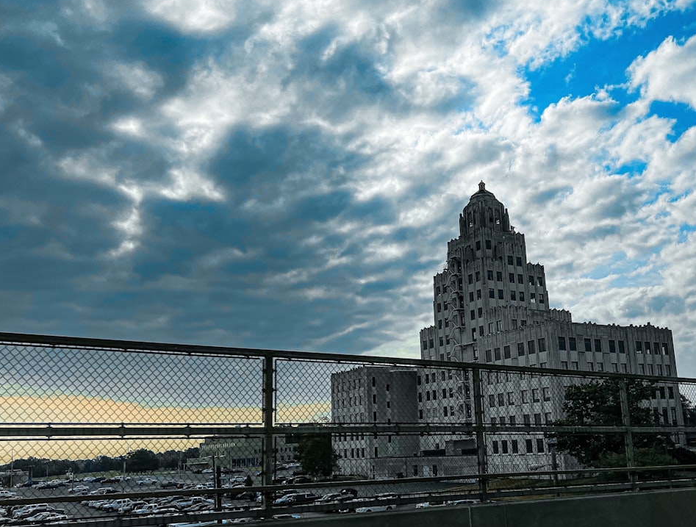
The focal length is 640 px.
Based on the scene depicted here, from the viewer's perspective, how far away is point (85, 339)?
547cm

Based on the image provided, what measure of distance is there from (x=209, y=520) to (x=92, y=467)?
1.11 metres

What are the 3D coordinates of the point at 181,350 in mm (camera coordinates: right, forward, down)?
(-1513, 5811, 796)

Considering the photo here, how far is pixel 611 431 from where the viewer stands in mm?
8410

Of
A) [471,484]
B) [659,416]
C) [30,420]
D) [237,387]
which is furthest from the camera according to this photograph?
[659,416]

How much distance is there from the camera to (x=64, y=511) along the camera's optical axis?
5.16 meters

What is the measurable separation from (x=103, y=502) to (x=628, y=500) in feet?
20.4

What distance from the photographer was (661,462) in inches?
377

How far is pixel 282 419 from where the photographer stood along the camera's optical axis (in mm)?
6170

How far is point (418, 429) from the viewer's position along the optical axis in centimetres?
670

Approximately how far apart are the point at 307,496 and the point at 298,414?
78 centimetres

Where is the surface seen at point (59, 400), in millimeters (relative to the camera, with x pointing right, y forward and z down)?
(-2328, 5185, 1107)

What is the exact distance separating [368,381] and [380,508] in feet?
4.79

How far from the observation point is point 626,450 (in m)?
8.78

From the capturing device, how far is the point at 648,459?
963 centimetres

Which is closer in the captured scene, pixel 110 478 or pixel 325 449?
pixel 110 478

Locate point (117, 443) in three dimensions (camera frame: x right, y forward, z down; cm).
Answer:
(-192, 533, 150)

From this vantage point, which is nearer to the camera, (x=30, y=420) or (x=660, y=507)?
(x=30, y=420)

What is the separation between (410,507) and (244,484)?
183 centimetres

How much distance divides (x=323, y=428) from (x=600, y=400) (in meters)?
11.1

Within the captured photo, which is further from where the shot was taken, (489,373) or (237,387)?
(489,373)

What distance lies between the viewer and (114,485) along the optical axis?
5.25 m

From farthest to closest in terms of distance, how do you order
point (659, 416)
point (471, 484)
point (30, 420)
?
point (659, 416) → point (471, 484) → point (30, 420)
